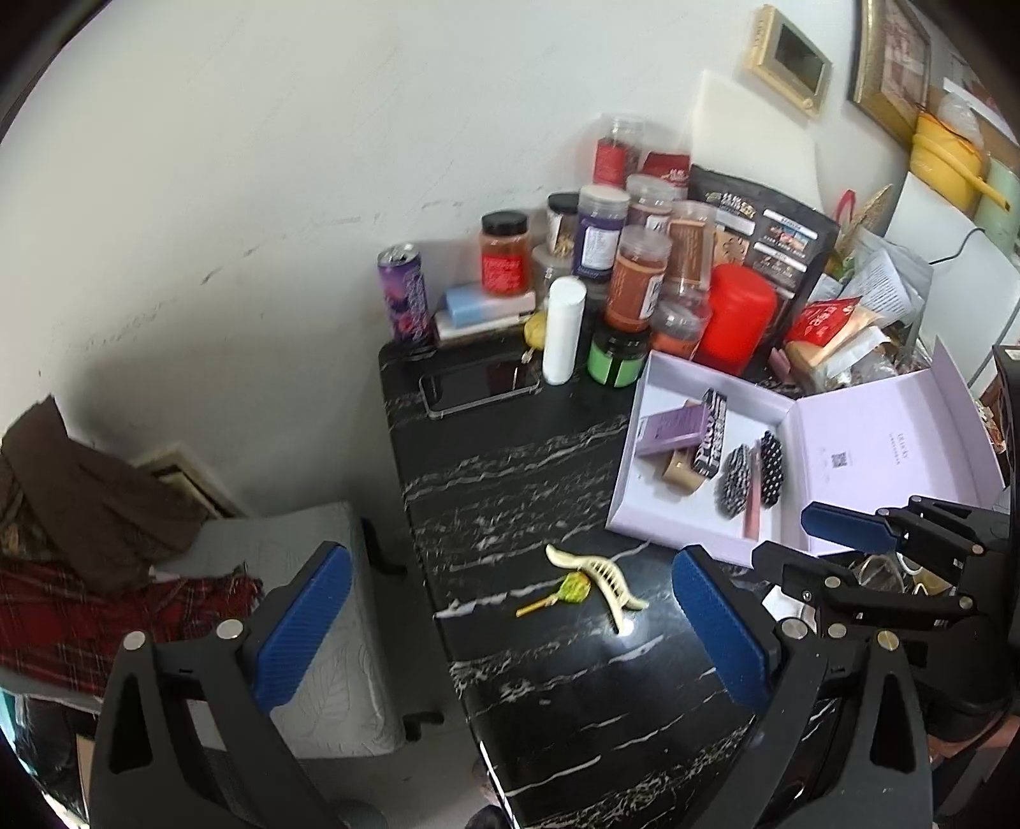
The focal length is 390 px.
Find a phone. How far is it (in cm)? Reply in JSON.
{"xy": [476, 384], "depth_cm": 49.6}
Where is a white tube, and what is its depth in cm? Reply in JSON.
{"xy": [568, 292], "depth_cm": 41.3}
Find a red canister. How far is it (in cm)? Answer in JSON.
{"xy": [741, 298], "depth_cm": 40.7}
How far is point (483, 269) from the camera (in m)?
0.482
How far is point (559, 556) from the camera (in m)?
0.360
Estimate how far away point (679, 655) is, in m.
0.304
